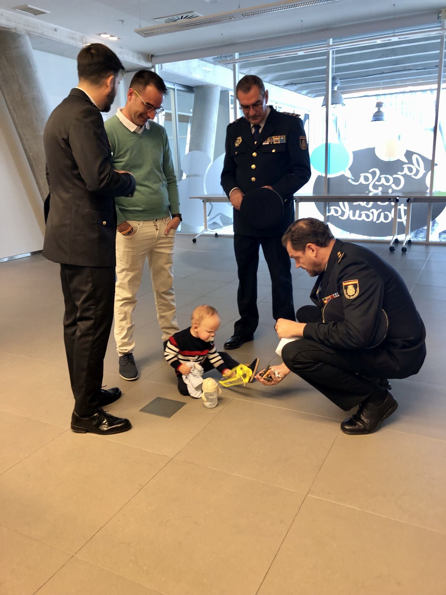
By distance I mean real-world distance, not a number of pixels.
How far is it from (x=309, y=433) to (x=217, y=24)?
6.08 metres

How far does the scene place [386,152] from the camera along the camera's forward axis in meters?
6.91

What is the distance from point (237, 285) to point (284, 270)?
1.81 meters

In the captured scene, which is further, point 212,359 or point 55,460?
point 212,359

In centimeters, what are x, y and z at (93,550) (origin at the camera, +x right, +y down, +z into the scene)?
(-41, 79, 146)

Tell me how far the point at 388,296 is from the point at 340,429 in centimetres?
63

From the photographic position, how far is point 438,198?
19.1 feet

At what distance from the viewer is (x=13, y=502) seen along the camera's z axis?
1.69 meters

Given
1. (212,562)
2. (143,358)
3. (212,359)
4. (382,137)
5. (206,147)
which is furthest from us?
(206,147)

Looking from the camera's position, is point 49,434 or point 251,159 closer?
point 49,434

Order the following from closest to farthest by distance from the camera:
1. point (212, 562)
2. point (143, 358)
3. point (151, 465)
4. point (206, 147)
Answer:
1. point (212, 562)
2. point (151, 465)
3. point (143, 358)
4. point (206, 147)

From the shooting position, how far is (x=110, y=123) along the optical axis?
95.9 inches

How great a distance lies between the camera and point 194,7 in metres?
5.62

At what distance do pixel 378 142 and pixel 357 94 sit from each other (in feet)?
2.53

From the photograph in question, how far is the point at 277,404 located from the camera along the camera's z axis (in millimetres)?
2324

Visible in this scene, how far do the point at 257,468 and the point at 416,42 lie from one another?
21.7ft

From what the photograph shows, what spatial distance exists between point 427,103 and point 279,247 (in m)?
4.96

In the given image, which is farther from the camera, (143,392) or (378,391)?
(143,392)

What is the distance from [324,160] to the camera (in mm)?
7395

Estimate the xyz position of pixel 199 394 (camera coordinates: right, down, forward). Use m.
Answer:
(-0.12, 0.50, 2.41)

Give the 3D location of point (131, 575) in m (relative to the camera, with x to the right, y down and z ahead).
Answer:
(-0.27, 0.81, 1.37)

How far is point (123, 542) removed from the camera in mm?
1493

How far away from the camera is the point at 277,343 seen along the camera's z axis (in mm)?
3105
